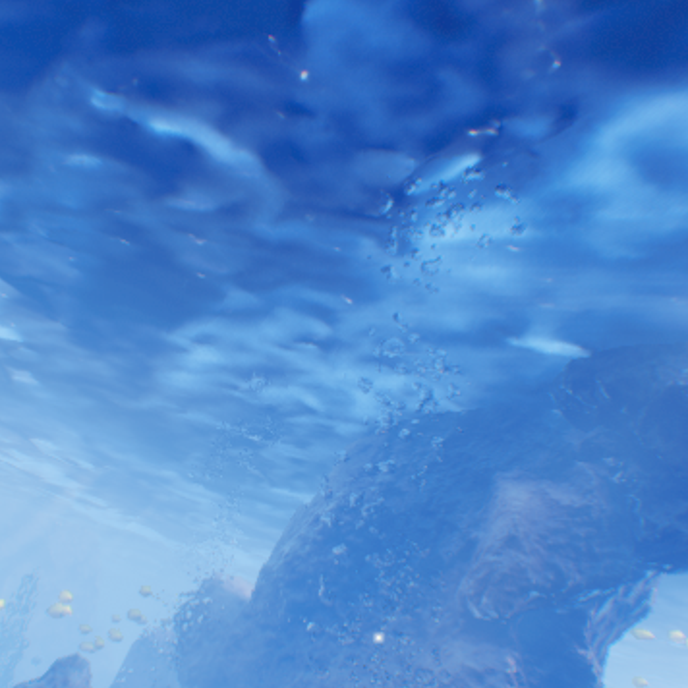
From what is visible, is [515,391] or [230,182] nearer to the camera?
[230,182]

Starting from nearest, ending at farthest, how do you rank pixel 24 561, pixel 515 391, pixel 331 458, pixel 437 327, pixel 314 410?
pixel 437 327 → pixel 515 391 → pixel 314 410 → pixel 331 458 → pixel 24 561

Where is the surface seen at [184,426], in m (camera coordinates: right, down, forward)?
(-5.37, 2.79, 20.05)

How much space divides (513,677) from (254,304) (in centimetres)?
948

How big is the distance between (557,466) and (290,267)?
275 inches

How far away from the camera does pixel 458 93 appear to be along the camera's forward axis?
26.0 ft

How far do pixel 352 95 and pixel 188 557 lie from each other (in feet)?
159

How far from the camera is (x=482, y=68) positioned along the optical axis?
7616mm

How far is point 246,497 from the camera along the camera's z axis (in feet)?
88.0

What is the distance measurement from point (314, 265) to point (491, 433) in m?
6.11

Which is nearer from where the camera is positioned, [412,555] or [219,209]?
[219,209]

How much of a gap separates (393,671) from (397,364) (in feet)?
23.5

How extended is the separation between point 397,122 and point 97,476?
26661mm

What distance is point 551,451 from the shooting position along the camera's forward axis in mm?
13555

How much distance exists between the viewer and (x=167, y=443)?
22.2 m

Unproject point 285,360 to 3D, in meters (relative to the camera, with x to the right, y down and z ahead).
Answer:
(-1.43, 0.46, 14.53)

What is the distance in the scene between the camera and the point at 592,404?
1224 cm

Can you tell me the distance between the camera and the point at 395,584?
1484 cm

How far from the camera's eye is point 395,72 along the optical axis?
7826 mm

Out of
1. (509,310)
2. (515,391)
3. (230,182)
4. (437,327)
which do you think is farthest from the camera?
(515,391)

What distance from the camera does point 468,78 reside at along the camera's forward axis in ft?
25.4

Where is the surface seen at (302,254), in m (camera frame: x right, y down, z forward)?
(-0.77, -1.46, 11.00)
